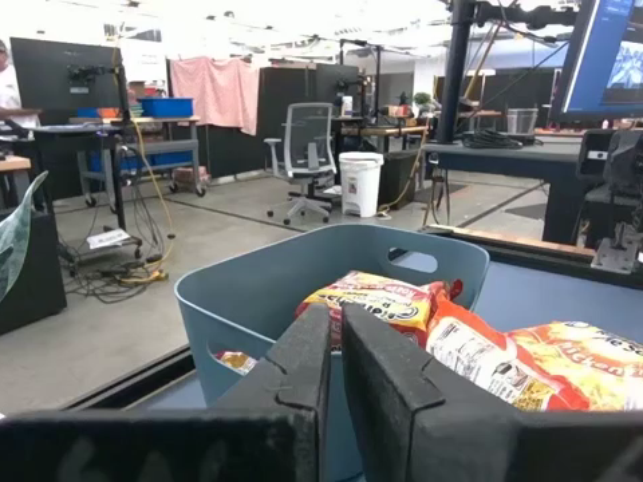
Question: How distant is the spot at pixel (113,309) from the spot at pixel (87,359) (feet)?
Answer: 1.7 feet

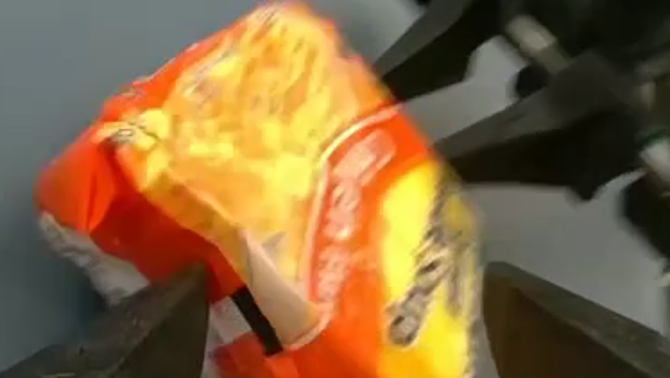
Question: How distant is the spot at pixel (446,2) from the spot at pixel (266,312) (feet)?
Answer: 0.5 feet

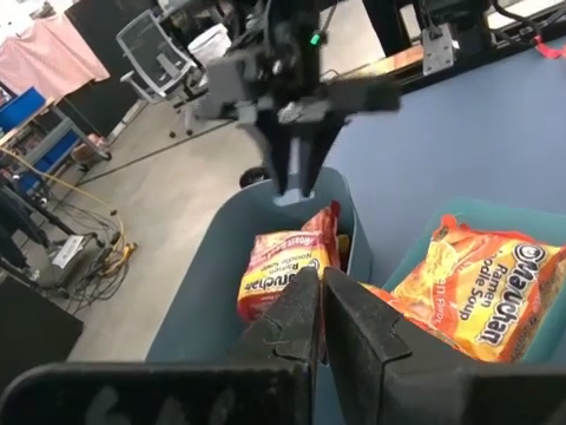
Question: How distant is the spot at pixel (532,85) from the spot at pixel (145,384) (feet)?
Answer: 2.1 feet

